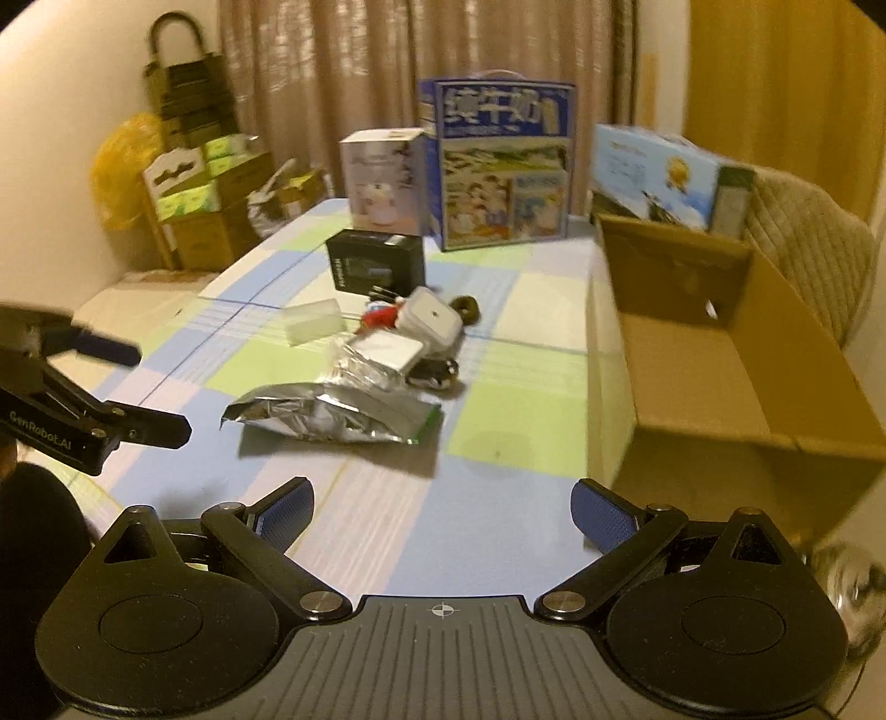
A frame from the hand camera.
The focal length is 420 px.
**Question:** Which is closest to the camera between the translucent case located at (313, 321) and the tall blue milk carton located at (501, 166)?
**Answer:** translucent case

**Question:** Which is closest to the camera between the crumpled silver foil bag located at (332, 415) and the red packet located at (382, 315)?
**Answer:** crumpled silver foil bag

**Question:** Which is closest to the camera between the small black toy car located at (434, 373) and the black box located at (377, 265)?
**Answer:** small black toy car

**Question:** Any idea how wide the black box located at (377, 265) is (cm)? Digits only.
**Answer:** 7.1

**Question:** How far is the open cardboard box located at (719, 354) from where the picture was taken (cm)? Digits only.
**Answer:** 42.4

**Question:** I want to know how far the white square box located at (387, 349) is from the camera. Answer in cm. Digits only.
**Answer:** 39.5

